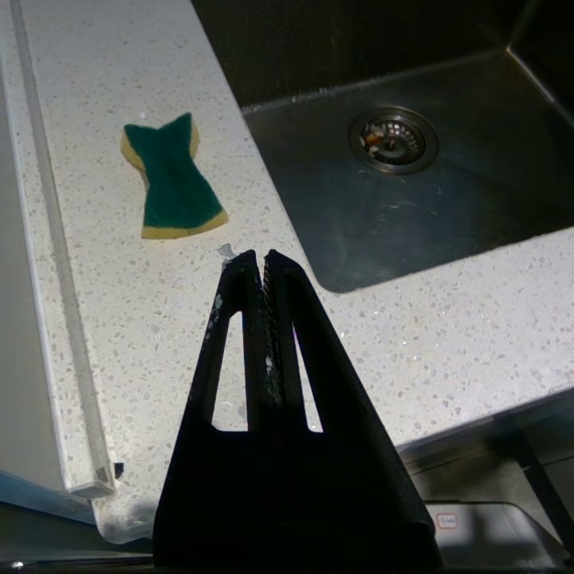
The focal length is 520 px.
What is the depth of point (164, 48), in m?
0.43
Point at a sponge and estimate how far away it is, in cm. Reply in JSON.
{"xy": [186, 212], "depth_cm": 35.5}
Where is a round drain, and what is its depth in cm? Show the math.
Pixel: (395, 144)
Endpoints: (350, 140), (437, 140)
Size in pixels = 437 - 350 = 87 px
Real size: about 11.4 cm
Distance from the camera = focal length * real size / size in pixels = 520 * 11.4 / 87 = 68.1 cm
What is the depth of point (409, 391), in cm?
30.8
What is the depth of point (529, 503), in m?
1.03
